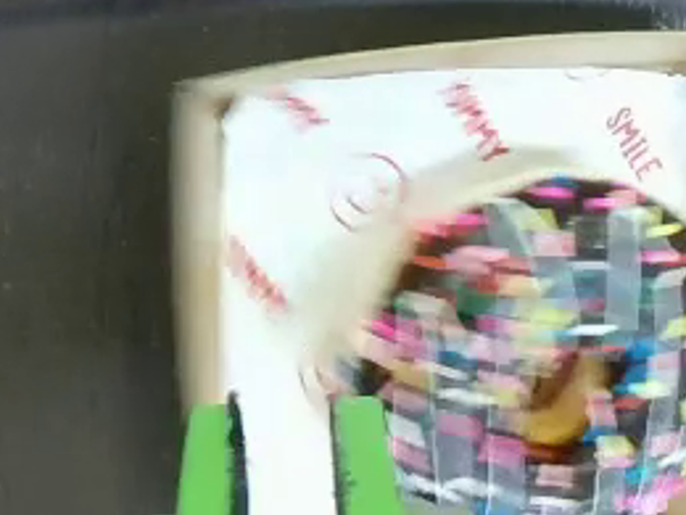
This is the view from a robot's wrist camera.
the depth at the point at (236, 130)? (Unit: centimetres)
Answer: Its depth is about 19.5 centimetres.
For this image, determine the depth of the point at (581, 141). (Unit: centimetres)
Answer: Maybe 19.9 centimetres.
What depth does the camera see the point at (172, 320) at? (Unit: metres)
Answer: Somewhere near 0.232 metres.
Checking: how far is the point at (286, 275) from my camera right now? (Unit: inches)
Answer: Somewhere near 8.0 inches.
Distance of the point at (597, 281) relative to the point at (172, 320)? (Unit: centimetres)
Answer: Roughly 10.2 centimetres in a straight line.
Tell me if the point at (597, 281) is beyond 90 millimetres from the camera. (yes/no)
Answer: Yes.
